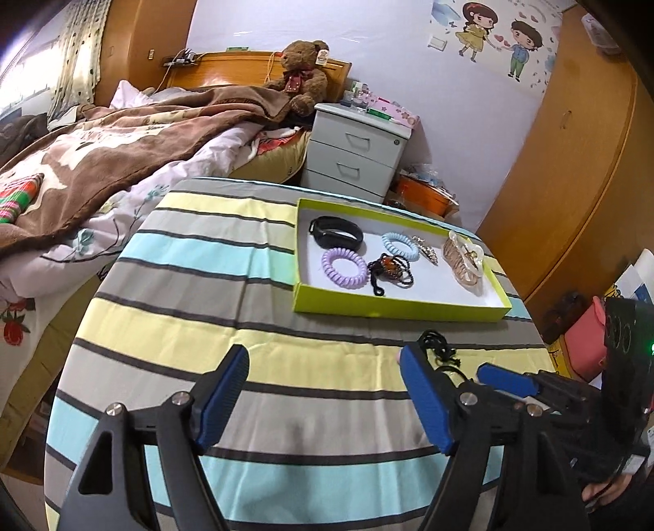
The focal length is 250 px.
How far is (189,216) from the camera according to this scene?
0.280 meters

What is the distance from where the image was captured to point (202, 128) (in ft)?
2.114

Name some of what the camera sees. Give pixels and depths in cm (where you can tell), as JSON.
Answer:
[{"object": "teddy bear", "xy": [302, 77], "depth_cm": 88.9}, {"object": "unmade bed", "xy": [102, 151]}, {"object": "black band", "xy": [337, 233]}]

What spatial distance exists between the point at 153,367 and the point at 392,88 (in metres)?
1.526

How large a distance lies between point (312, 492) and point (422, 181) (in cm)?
136.5

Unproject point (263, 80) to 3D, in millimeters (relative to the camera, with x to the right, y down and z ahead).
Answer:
(-370, -1247, 1162)

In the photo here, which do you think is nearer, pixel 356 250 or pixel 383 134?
pixel 356 250

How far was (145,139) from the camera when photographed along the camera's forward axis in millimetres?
595

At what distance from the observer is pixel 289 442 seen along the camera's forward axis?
0.143m

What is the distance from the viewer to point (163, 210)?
0.275 meters

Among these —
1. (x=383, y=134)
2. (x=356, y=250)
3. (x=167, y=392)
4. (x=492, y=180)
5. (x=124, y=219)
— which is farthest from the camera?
(x=492, y=180)

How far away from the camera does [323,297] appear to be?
0.683 feet

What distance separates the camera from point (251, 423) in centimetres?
14.6

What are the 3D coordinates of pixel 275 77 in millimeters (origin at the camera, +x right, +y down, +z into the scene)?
(-289, -1236, 1132)

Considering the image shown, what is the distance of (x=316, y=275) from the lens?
25.7 centimetres

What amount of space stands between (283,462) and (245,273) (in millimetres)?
172

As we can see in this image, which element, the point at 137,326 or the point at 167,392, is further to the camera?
the point at 137,326

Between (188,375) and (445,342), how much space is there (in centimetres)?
23.4
